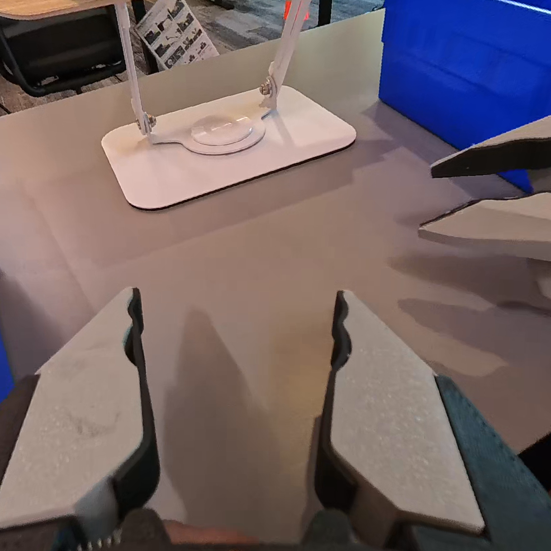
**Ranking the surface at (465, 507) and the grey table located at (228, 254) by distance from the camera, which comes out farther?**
The grey table located at (228, 254)

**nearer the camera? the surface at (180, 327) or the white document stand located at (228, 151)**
The surface at (180, 327)

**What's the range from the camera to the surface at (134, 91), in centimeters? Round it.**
32 centimeters

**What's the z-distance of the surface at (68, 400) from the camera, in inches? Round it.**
3 inches

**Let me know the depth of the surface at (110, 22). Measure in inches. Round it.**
63 inches

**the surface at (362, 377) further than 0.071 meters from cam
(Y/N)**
Y

